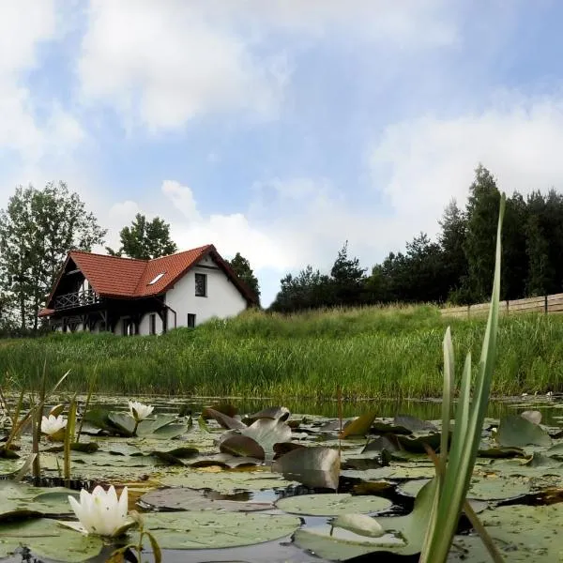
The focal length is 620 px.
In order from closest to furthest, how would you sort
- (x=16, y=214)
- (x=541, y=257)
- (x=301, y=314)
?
(x=301, y=314) → (x=541, y=257) → (x=16, y=214)

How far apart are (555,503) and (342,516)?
0.58 meters

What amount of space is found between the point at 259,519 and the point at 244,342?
16.0 meters

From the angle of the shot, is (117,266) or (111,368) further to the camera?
(117,266)

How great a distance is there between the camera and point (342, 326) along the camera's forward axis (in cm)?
1912

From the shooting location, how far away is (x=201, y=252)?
26.9m

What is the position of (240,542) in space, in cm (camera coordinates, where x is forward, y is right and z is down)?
(102, -7, 43)

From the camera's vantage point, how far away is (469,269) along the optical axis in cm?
3092

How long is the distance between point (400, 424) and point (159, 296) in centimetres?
2402

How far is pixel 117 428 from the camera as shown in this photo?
2.88 metres

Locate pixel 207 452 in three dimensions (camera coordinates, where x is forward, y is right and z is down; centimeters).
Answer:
(234, -28, 65)

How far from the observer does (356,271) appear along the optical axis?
37062 mm

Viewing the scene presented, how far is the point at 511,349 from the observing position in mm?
7266

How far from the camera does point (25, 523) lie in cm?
115

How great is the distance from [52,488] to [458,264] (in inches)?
1425

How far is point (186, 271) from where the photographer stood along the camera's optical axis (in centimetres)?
2659

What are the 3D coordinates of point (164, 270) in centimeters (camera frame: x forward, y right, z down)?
(2808, -529, -49)

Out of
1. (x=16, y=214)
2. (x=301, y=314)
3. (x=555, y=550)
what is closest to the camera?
(x=555, y=550)

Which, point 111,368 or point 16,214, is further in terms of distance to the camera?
point 16,214

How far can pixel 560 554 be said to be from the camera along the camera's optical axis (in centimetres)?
97

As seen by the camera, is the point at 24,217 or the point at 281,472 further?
the point at 24,217

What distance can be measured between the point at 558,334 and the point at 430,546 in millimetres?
8812

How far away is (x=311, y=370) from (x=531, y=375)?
8.02 feet
